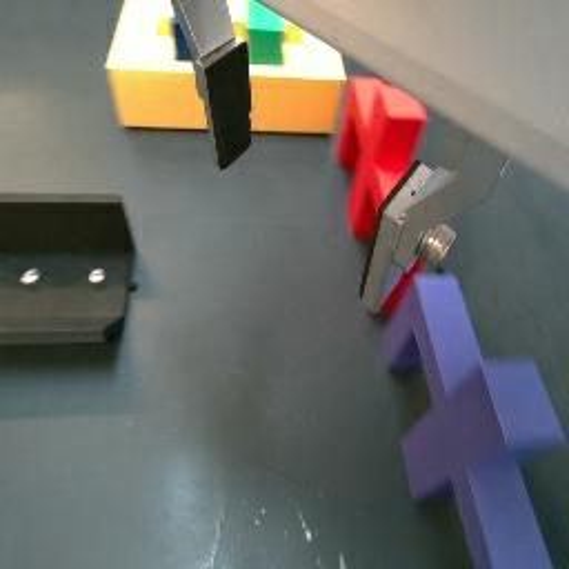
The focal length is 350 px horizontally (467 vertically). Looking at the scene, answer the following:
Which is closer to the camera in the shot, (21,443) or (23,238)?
(21,443)

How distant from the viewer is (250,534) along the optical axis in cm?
21.7

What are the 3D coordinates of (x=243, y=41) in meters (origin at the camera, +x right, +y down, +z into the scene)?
(-0.015, -0.080, 0.152)

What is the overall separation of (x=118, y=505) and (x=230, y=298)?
0.443 feet

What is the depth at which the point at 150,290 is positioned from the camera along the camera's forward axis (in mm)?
288

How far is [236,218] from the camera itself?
0.33 metres

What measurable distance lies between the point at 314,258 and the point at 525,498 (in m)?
0.20

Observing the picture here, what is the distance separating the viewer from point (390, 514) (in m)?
0.23

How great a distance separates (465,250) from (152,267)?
0.27 meters

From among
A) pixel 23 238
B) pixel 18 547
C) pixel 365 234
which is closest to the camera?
pixel 18 547

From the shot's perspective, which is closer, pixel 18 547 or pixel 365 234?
pixel 18 547

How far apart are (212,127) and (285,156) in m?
0.22

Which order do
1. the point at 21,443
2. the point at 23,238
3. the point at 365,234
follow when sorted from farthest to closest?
the point at 365,234
the point at 23,238
the point at 21,443

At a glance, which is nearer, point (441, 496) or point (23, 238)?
point (441, 496)

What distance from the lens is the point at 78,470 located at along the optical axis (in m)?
0.23

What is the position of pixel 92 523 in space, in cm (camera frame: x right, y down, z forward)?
(-11.5, 11.1, 21.2)

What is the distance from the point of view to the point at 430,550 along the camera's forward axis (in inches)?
8.77

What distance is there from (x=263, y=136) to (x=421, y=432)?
0.905ft

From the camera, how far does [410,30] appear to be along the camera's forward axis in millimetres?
63

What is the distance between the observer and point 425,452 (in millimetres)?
218

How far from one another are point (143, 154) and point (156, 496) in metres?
0.25

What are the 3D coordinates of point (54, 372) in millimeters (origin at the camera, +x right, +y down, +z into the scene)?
(-163, 48, 251)

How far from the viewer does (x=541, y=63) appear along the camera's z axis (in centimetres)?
5.3
